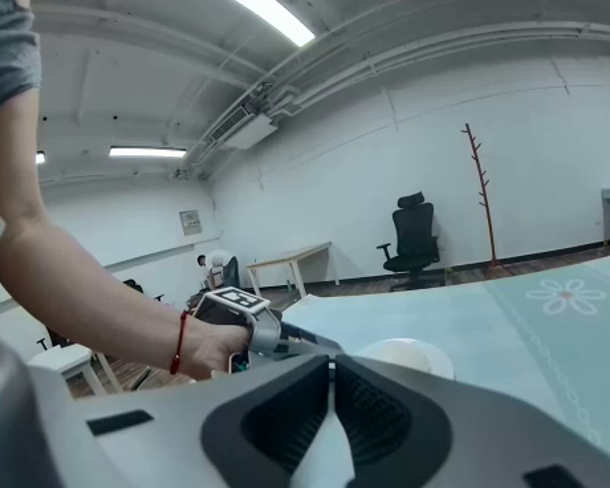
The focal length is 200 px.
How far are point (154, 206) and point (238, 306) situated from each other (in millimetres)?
4425

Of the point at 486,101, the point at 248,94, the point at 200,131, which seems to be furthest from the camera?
the point at 200,131

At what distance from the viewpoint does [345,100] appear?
2.45 metres

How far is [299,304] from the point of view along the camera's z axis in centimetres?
57.6

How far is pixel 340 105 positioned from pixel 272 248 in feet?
8.43

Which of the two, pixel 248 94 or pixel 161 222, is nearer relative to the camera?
pixel 248 94

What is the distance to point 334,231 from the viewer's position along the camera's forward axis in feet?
9.53

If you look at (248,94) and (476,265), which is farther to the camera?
(248,94)

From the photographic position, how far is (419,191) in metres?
2.15

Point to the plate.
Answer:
(410, 354)

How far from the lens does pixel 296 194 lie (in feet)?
10.40

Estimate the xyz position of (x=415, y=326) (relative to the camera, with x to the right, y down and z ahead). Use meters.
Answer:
(0.188, 0.141, 0.294)

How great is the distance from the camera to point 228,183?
407.7cm

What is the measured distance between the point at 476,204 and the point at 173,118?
14.035ft

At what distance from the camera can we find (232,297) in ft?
0.70

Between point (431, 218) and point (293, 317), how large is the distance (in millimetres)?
1952

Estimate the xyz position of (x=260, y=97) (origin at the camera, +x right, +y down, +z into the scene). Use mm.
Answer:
(-654, -2035, 2484)

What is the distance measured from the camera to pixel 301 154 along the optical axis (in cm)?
299.1
